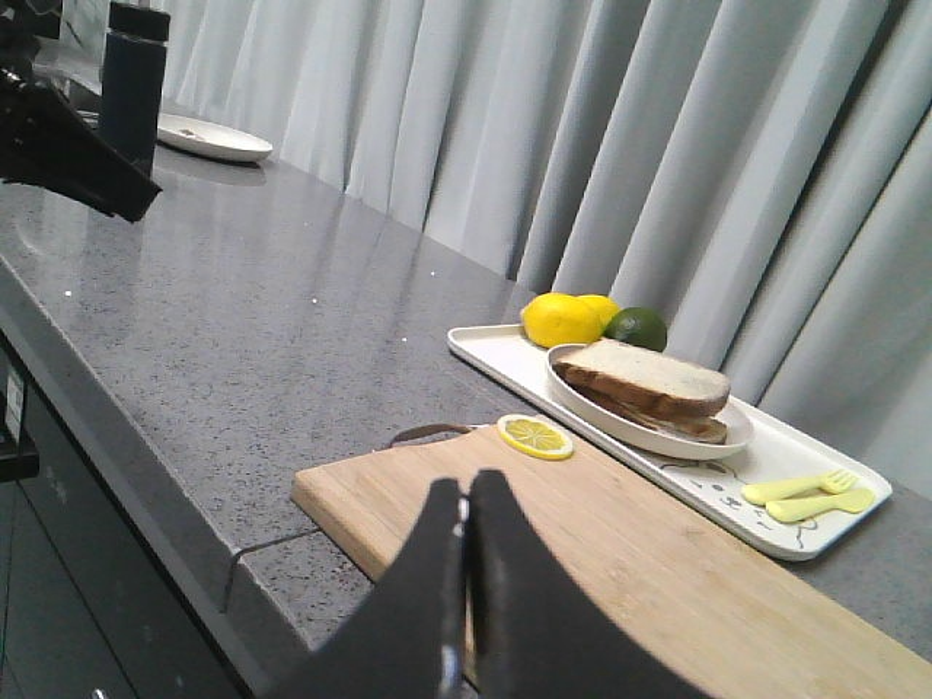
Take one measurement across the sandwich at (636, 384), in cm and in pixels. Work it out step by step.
Physical size ≈ 13.9 cm
Opposite edges: (558, 360), (718, 410)
Size in the image = sqrt((718 - 558)^2 + (410 - 360)^2) = 168 px
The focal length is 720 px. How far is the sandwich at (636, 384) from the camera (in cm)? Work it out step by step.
Depth = focal length * physical size / size in the image = 720 * 13.9 / 168 = 59.6 cm
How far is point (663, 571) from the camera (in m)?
0.413
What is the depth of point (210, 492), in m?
0.396
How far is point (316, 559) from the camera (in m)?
0.366
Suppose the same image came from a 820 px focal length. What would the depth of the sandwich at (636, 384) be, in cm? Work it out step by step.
Depth = focal length * physical size / size in the image = 820 * 13.9 / 168 = 67.8 cm
